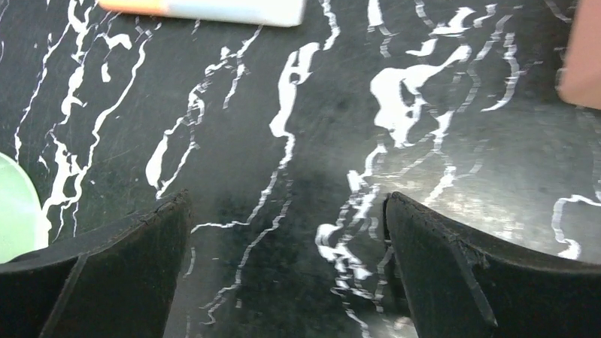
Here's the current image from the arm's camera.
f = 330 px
Measured from the fingertips, the green cup is 15.0 cm away.
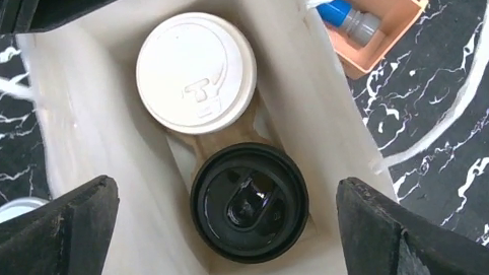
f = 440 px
Measured from the fingertips, the white lid at <197, 58> is 18.2 cm away.
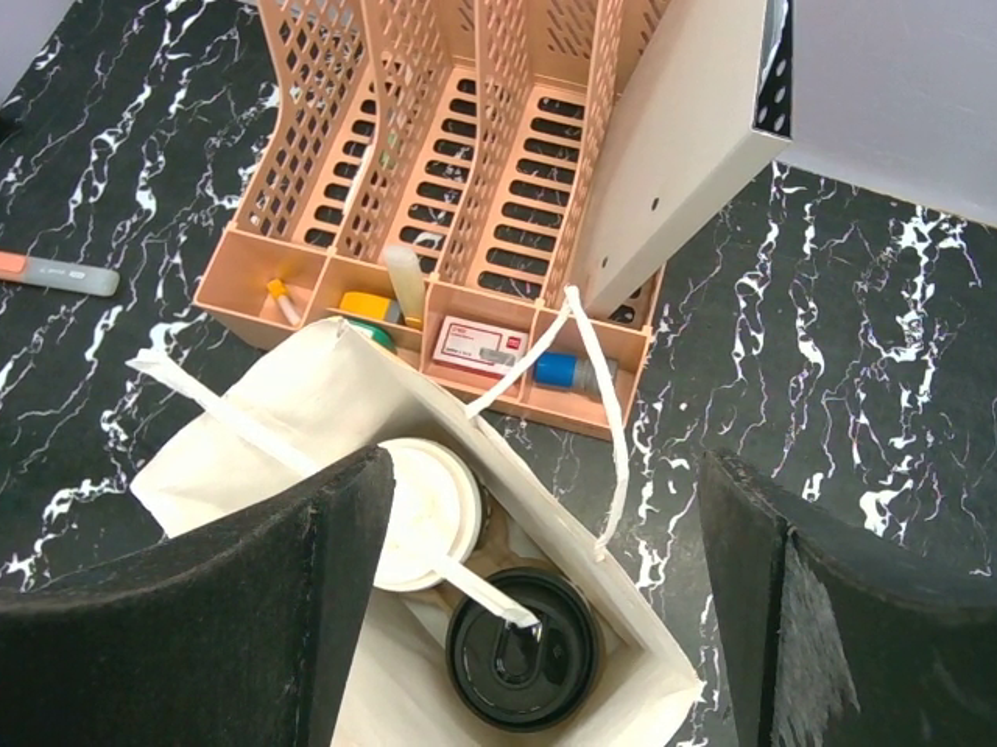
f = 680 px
Measured from the fingertips, the white lid at <435, 501> is 25.6 cm away.
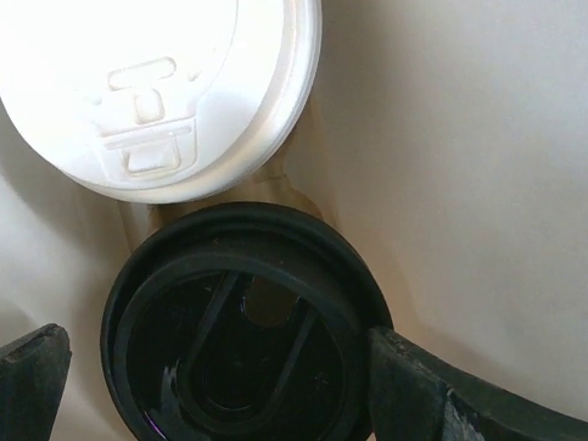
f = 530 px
Measured from the fingertips, the white lid at <154, 67> is 7.2 cm away.
